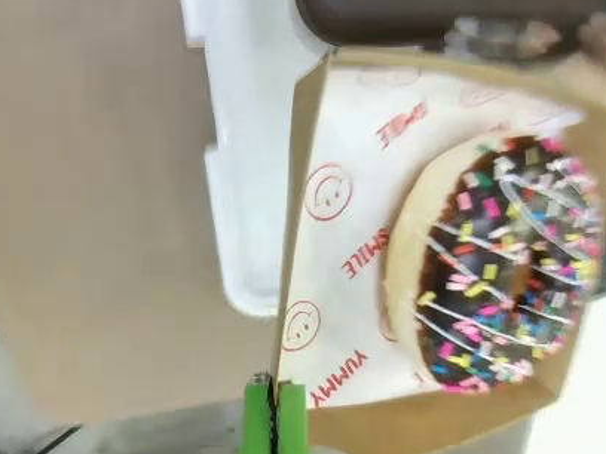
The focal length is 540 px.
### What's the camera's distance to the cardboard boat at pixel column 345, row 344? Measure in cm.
The distance between the lens and the cardboard boat at pixel column 345, row 344 is 18.5 cm.

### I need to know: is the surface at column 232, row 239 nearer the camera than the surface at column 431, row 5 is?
No.

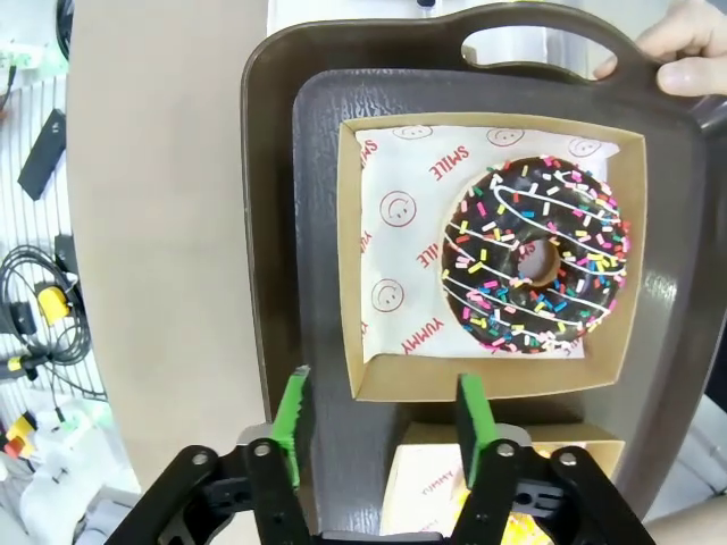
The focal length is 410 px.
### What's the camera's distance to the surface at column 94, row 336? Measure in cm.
The distance between the lens and the surface at column 94, row 336 is 45.4 cm.

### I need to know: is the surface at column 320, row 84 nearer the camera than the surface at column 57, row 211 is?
Yes.

